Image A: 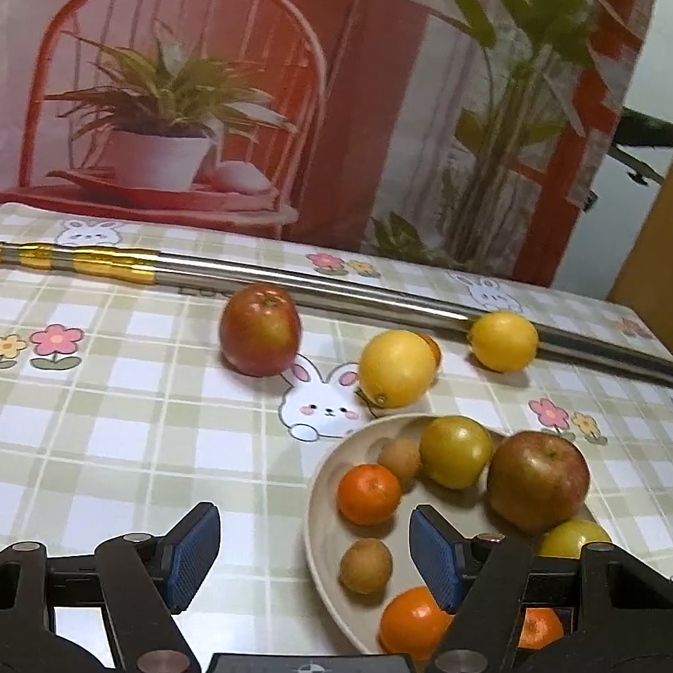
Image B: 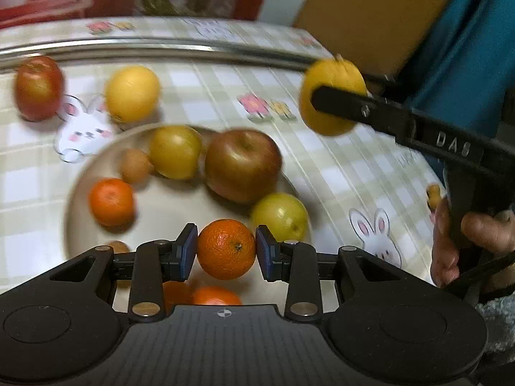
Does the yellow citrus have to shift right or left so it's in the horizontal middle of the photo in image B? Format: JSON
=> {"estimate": "right"}
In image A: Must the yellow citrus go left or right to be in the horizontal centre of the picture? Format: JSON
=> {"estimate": "left"}
